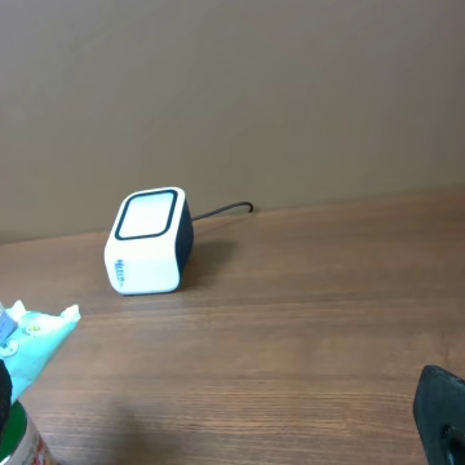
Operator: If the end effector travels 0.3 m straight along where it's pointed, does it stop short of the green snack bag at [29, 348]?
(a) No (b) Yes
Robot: a
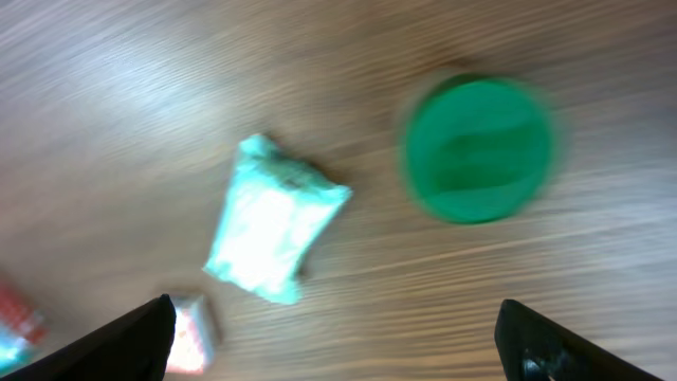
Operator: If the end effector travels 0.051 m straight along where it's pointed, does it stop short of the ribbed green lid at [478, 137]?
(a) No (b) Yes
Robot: b
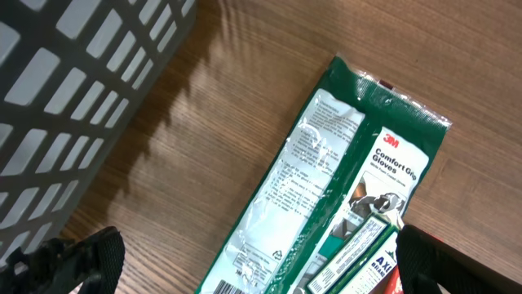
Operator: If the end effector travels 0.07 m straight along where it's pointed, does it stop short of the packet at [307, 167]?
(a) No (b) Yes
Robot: b
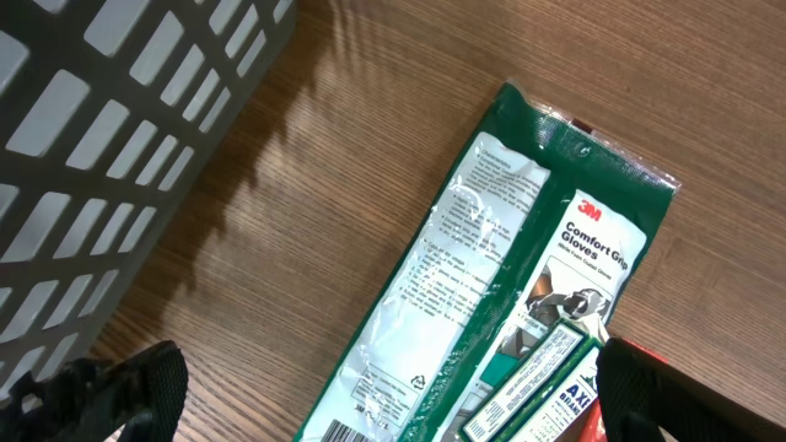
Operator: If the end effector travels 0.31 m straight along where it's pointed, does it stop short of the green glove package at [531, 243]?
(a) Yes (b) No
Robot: b
